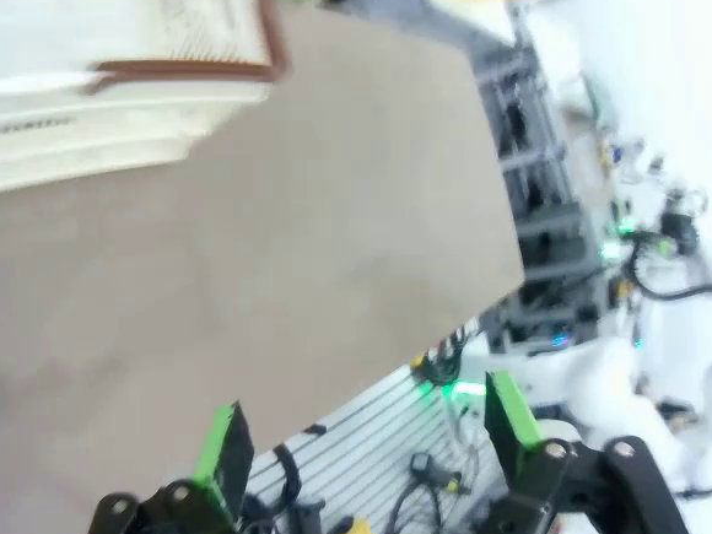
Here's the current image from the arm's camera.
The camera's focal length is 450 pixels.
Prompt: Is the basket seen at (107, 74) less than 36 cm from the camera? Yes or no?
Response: Yes.

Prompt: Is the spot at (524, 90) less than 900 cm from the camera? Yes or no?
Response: Yes.

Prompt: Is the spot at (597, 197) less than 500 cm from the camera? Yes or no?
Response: Yes.

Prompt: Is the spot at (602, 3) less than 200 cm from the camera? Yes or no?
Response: No.

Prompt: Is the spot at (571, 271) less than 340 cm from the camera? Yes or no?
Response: Yes.

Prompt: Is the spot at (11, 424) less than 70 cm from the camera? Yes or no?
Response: Yes.

